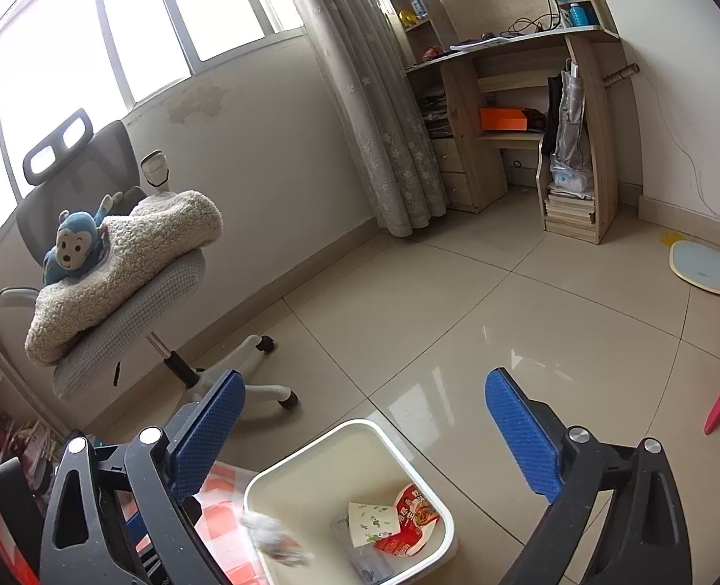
camera range to the point at (467, 394) (cm) ... 63.1
the point at (374, 277) distance from viewpoint (cm) ... 118.3
the point at (435, 52) z-depth (cm) ... 108.4
the point at (467, 142) z-depth (cm) ... 112.6
3D dist the point at (467, 142) to the point at (144, 290) (cm) ... 126.6
proximity winner the point at (162, 141) vs the point at (144, 290) ... point at (144, 290)
the point at (509, 401) camera range (cm) ... 8.9
